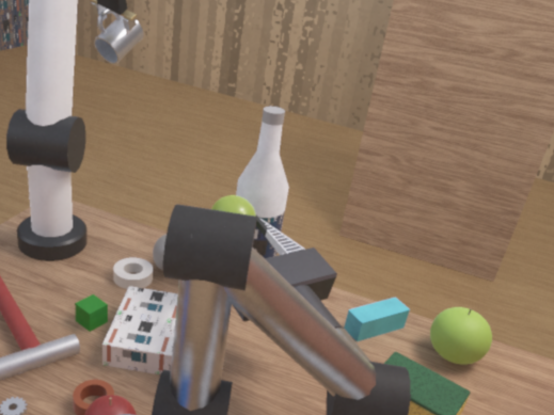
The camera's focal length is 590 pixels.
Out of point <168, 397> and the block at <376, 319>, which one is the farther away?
The block at <376, 319>
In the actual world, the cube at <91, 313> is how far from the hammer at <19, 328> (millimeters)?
Approx. 97mm
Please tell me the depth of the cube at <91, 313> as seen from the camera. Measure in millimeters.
Approx. 801mm
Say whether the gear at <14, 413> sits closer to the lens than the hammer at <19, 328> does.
Yep
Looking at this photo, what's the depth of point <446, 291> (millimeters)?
Approx. 2546mm
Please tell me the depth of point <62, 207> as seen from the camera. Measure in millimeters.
Approx. 936mm
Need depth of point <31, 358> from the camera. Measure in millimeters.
Approx. 721mm
